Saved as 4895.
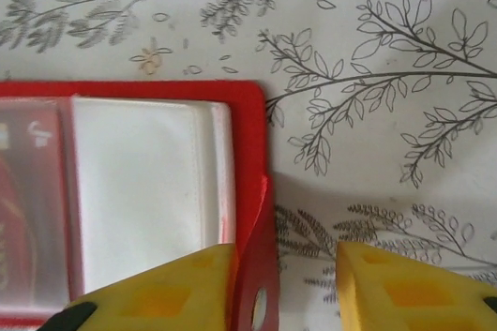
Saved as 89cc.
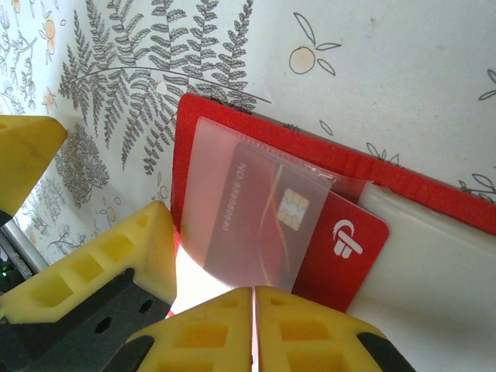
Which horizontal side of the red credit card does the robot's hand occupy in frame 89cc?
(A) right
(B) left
B

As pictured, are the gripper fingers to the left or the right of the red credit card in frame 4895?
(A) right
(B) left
A

